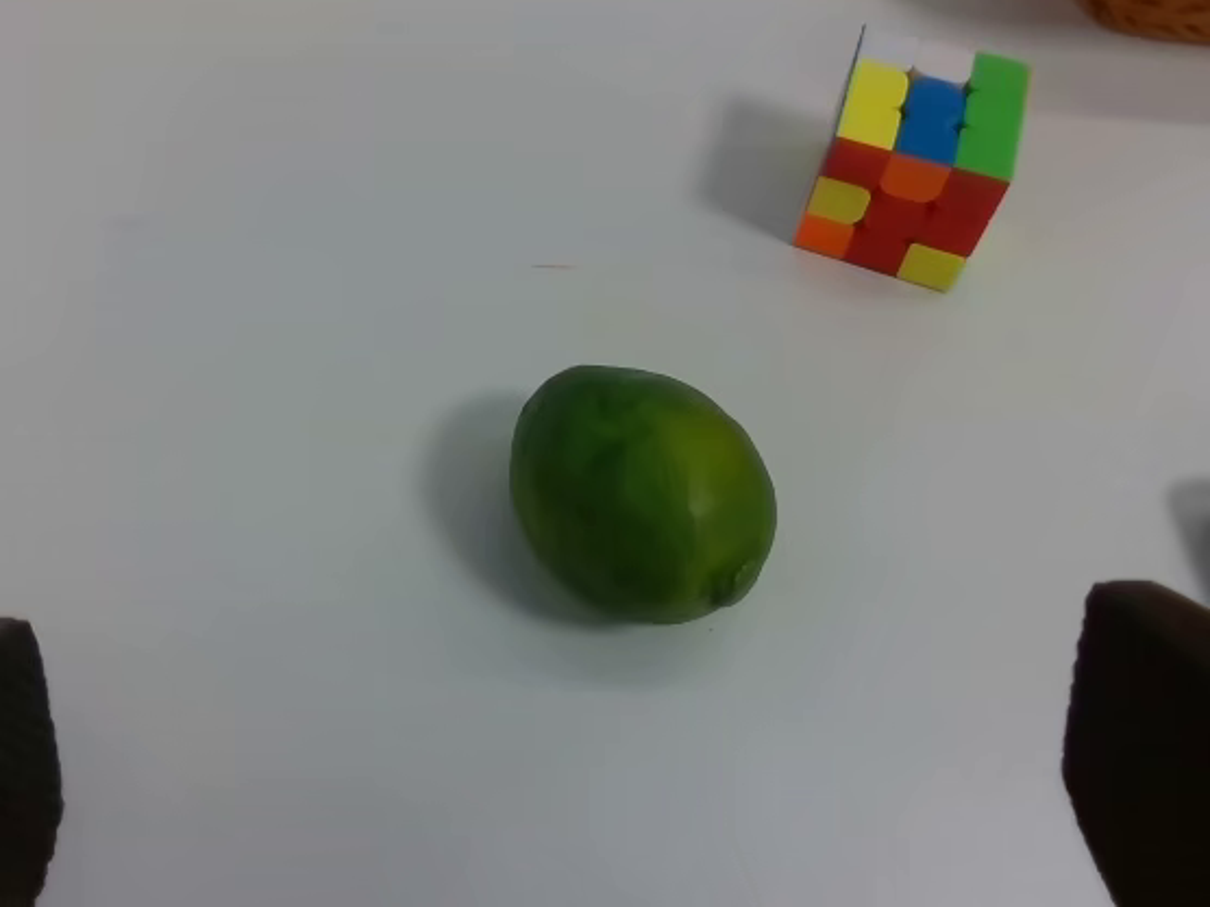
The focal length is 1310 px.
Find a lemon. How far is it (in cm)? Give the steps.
Position in the image: (645, 494)
Edge pixels: (510, 494), (773, 494)
Size in the image = 773 - 510 = 263 px
Real size ≈ 6.0 cm
Distance from the camera = focal length * real size / size in the image = 1310 * 6.0 / 263 = 29.9 cm
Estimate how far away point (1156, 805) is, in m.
0.102
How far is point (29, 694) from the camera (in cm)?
11.6
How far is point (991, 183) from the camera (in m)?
0.338
